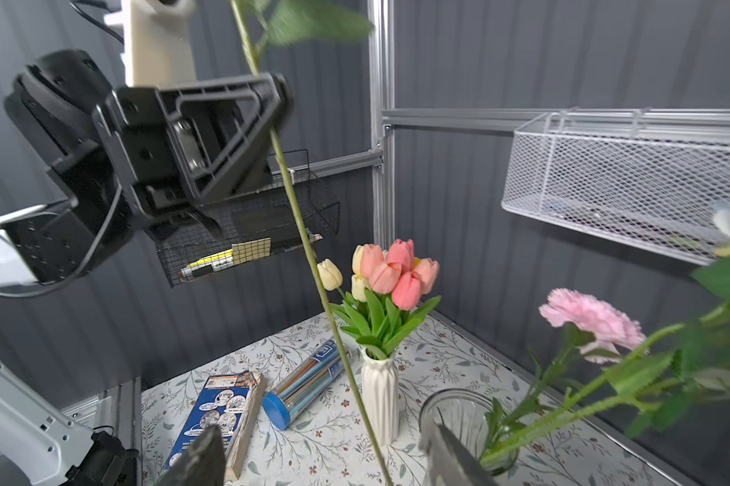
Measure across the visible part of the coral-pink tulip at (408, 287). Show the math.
Actual size ≈ 4.5 cm
Opposite edges: (400, 308), (415, 272)
Size in pixels = √((415 - 400)² + (308 - 272)²) = 39 px
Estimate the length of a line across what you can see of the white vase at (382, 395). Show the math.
Actual size ≈ 5.6 cm
Opposite edges: (362, 396), (397, 395)
Size in pixels = √((397 - 362)² + (396 - 395)²) = 35 px
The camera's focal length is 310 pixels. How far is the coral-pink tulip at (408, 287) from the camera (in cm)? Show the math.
Depth = focal length · actual size / size in pixels = 310 · 4.5 / 39 = 35.8 cm
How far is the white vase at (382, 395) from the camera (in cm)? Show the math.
Depth = focal length · actual size / size in pixels = 310 · 5.6 / 35 = 49.6 cm
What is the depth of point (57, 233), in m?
0.240
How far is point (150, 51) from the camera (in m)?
0.191
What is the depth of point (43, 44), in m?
0.494
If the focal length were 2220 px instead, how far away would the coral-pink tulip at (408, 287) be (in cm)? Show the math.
Depth = focal length · actual size / size in pixels = 2220 · 4.5 / 39 = 256.2 cm
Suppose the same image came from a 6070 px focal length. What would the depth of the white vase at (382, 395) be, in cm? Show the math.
Depth = focal length · actual size / size in pixels = 6070 · 5.6 / 35 = 971.2 cm
